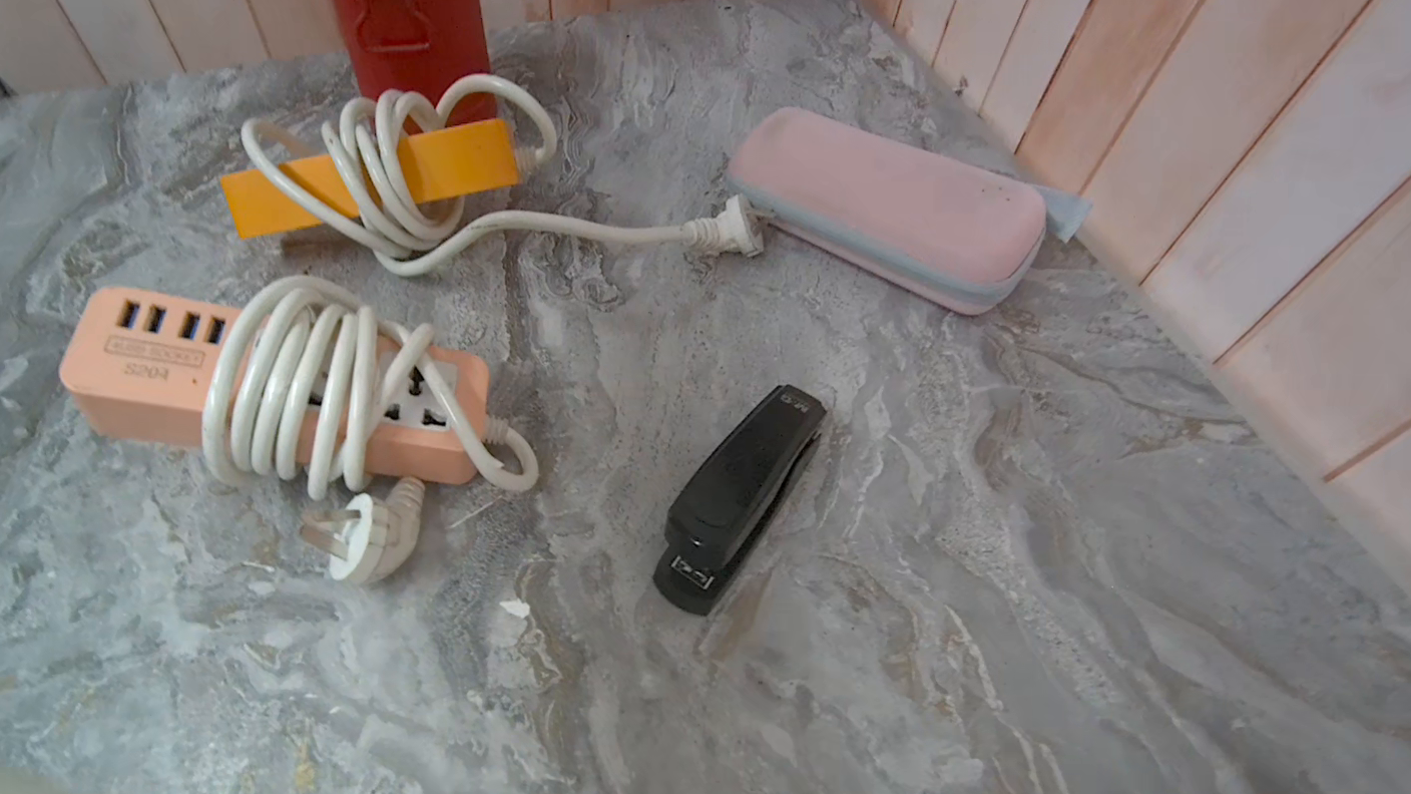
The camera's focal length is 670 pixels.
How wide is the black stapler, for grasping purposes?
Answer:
Close to 3.4 centimetres.
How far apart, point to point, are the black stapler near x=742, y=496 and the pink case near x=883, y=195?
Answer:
Approximately 21.0 centimetres.
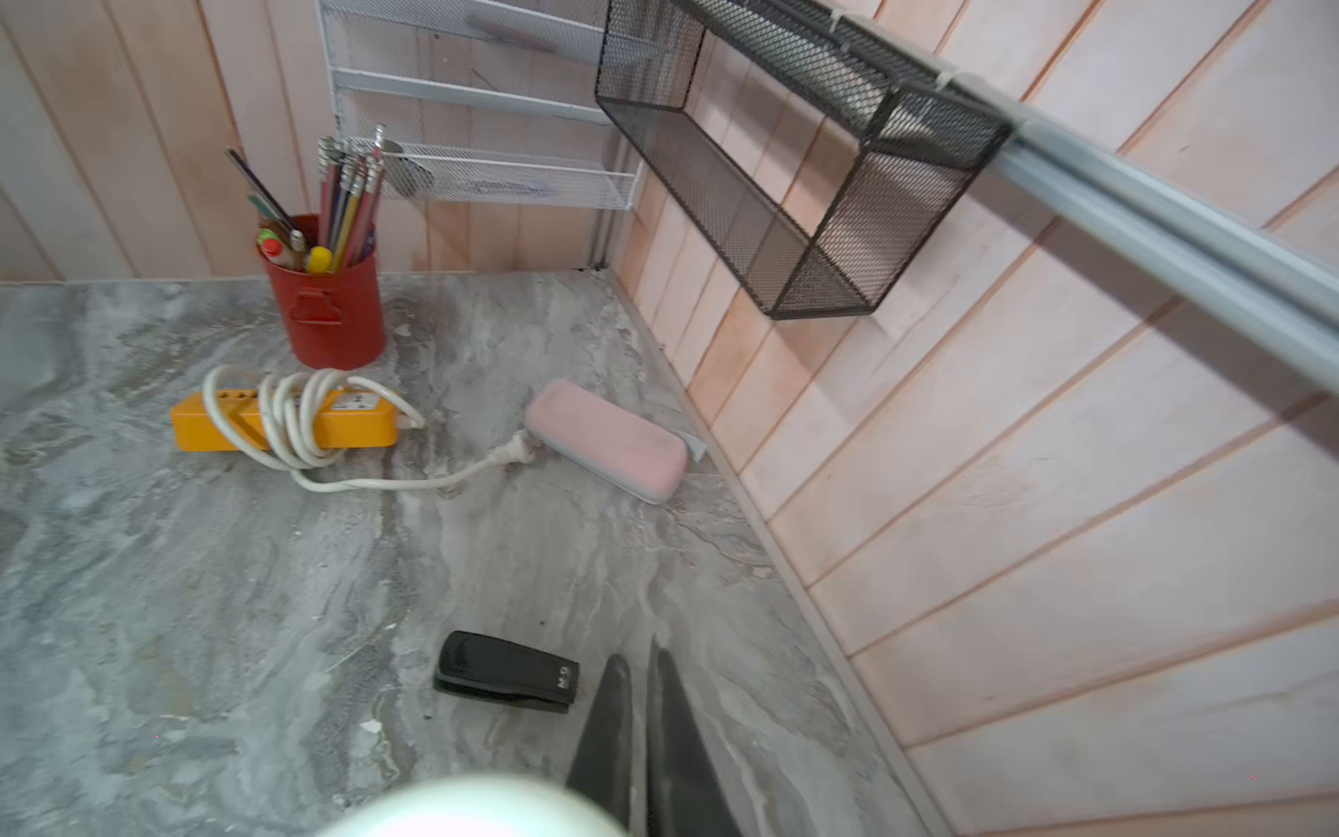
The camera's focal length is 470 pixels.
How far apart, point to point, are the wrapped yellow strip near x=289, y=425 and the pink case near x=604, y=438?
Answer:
Approximately 26.8 centimetres.
